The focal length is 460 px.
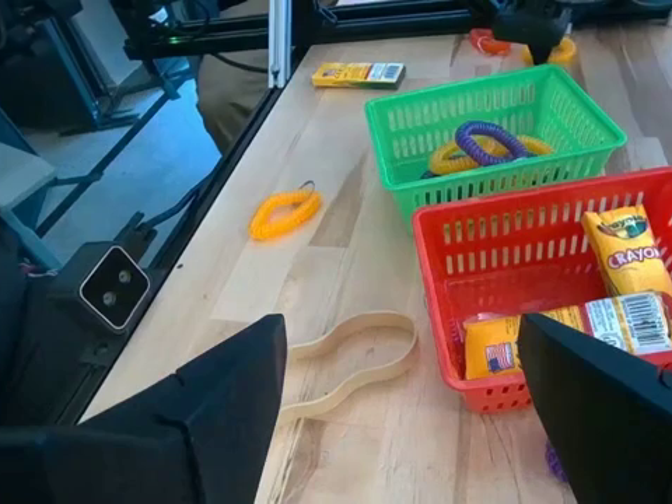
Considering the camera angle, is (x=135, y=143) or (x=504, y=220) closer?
(x=504, y=220)

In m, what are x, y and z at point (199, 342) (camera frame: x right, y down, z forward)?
(-0.088, 0.058, 0.300)

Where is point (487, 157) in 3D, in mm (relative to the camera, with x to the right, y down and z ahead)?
(101, -63, 294)

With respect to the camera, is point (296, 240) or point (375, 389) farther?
point (296, 240)

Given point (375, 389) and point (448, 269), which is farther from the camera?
point (448, 269)

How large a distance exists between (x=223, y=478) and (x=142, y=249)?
0.294 m

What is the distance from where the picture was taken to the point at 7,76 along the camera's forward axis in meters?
2.457

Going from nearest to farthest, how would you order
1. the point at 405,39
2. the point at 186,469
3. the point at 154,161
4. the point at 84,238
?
the point at 186,469 → the point at 405,39 → the point at 84,238 → the point at 154,161

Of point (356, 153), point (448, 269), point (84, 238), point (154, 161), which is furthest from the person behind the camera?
point (154, 161)

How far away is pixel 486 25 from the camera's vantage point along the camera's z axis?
0.517 meters

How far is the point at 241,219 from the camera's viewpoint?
1.237 feet

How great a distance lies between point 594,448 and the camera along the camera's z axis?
75 mm

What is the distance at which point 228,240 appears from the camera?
363 mm

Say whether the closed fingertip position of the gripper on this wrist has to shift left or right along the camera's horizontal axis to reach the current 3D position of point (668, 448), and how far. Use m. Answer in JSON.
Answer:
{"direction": "right", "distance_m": 0.027}

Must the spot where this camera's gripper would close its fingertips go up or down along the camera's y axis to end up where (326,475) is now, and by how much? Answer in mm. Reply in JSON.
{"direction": "down", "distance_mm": 92}

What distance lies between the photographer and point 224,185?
41.7 centimetres

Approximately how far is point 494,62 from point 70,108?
106.17 inches

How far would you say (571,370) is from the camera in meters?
0.081

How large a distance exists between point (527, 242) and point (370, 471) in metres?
0.157

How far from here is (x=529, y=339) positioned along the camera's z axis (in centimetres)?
9.7

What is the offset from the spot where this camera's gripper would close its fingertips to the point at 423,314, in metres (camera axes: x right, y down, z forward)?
(0.036, 0.020, 0.169)

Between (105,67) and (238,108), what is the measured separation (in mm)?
2205

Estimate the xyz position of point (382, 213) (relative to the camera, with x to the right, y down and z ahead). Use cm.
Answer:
(3.6, -2.9, 34.6)

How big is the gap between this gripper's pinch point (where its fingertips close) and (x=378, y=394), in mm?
152

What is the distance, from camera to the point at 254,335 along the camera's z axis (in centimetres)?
9.2

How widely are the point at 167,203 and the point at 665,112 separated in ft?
5.894

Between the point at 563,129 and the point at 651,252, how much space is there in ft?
0.458
